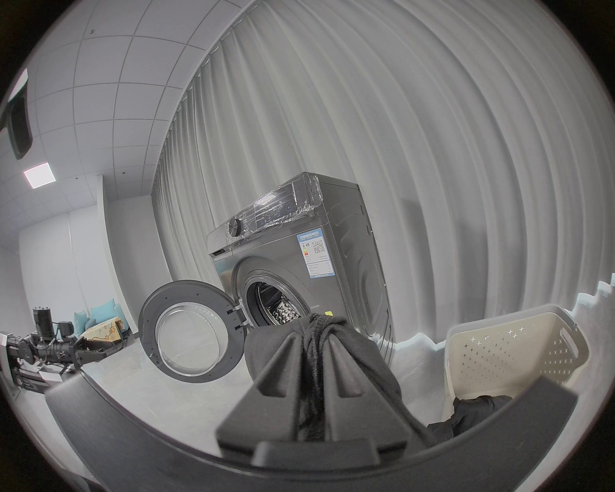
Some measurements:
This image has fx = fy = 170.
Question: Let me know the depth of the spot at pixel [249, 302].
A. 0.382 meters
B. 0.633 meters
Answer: B.

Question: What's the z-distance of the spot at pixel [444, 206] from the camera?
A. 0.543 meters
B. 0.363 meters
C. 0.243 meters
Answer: A.

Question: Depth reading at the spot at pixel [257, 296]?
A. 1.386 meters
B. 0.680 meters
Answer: B.

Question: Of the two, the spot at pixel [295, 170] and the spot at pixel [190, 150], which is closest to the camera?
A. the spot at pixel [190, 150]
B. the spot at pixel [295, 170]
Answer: B.

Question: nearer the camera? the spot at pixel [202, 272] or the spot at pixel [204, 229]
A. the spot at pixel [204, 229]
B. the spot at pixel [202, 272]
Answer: A.

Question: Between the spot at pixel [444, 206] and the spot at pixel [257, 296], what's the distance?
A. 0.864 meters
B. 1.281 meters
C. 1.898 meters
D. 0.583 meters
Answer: A.

